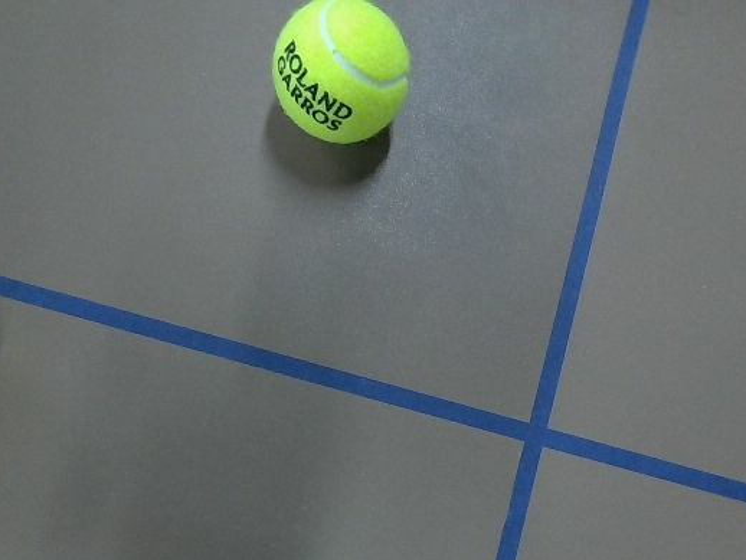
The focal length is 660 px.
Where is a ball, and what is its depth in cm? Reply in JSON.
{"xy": [340, 65], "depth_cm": 30.5}
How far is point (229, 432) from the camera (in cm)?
34.4
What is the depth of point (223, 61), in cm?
36.7
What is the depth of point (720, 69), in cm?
38.5
